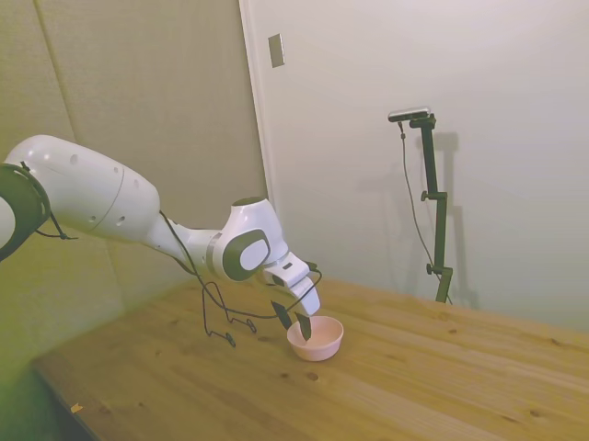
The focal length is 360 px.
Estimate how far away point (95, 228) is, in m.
0.481
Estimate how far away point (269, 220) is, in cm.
71.0
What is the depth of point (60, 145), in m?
0.441
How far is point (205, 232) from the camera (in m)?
0.712
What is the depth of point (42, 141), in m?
0.431
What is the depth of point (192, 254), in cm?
69.6
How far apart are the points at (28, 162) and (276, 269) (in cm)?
44.6
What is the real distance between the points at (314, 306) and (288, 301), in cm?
6.5
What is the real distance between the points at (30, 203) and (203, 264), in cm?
33.2
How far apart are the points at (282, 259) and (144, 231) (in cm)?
29.8
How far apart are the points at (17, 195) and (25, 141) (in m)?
0.107
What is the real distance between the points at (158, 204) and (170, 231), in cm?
14.2
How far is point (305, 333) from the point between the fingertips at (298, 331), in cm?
5.0
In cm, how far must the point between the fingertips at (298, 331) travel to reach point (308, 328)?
5.6
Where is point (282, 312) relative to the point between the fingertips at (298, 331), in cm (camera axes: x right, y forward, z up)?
-3.7, 0.9, 4.1
